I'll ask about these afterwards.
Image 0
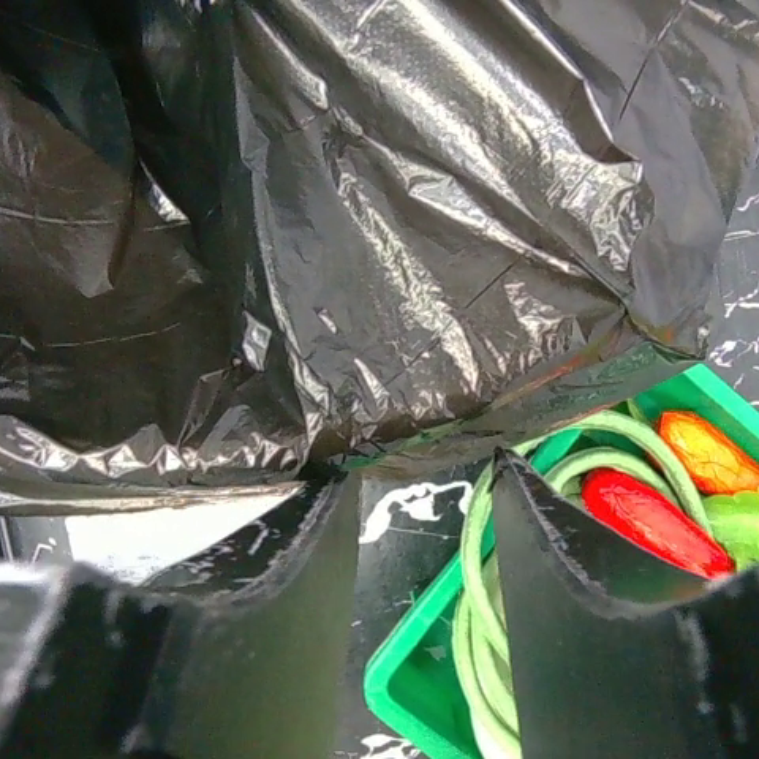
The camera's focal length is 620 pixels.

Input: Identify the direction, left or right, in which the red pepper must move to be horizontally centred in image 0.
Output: left
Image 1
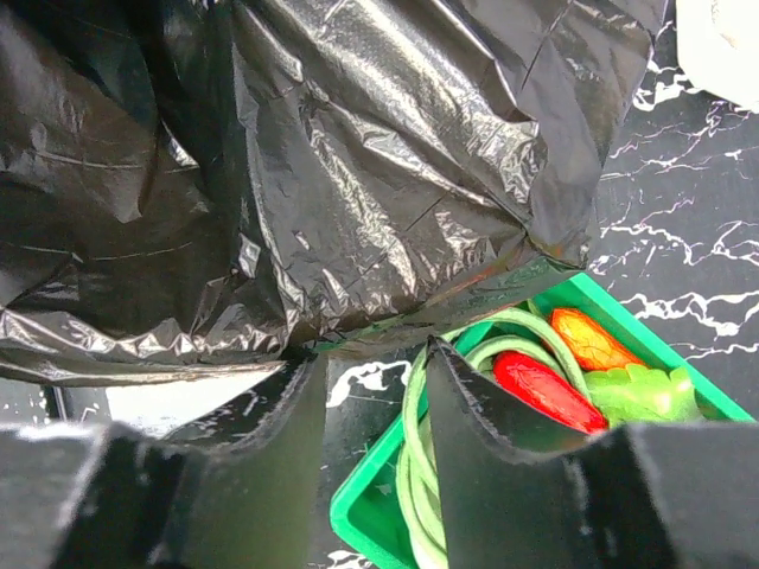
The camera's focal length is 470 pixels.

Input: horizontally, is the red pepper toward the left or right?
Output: right
